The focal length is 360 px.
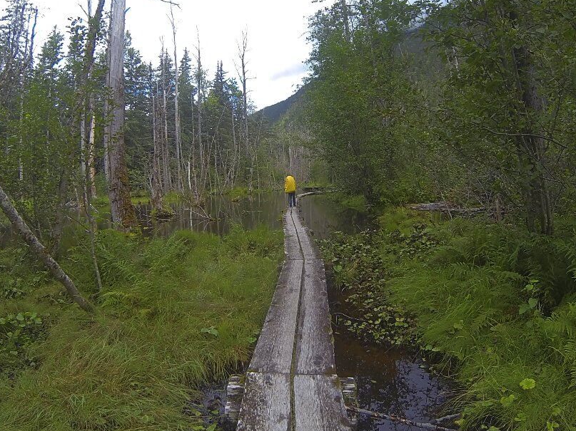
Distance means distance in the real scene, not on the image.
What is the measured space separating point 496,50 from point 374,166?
1011 cm

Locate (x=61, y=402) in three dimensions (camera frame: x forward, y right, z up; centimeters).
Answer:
(281, -176, -146)

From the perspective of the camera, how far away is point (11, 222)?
12.1ft

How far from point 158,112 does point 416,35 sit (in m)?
26.8

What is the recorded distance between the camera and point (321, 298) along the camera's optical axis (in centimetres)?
511

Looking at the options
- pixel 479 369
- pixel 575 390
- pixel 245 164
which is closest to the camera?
pixel 575 390

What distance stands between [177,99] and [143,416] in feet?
82.1

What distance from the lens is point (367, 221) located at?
12181 millimetres

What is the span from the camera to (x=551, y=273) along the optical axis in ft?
12.5

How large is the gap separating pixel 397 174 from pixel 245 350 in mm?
11121

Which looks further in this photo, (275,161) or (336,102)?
(275,161)

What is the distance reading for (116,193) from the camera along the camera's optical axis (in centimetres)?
817

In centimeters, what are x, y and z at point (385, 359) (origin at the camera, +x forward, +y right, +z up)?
(409, 111, -165)

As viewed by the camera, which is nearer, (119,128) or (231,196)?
(119,128)

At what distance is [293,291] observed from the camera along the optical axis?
5347 millimetres

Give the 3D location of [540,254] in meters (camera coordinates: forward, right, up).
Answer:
(4.00, 2.85, -0.44)

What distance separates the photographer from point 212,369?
382 centimetres

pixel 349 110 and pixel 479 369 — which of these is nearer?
pixel 479 369

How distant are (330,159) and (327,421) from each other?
1402cm

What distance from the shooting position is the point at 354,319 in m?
5.13

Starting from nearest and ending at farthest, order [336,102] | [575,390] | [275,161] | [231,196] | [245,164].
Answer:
[575,390] → [336,102] → [231,196] → [245,164] → [275,161]

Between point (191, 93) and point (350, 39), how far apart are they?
21.8 m

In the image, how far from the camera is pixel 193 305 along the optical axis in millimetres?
4793
